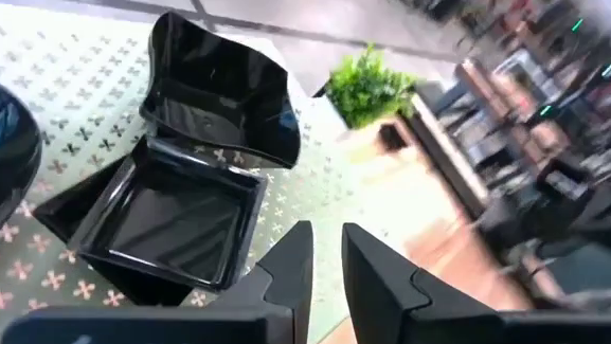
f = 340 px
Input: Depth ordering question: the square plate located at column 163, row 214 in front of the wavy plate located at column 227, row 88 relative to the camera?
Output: yes
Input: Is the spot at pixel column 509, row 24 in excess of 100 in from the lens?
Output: yes
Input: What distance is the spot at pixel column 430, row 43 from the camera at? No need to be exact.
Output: 4.86 m, roughly.
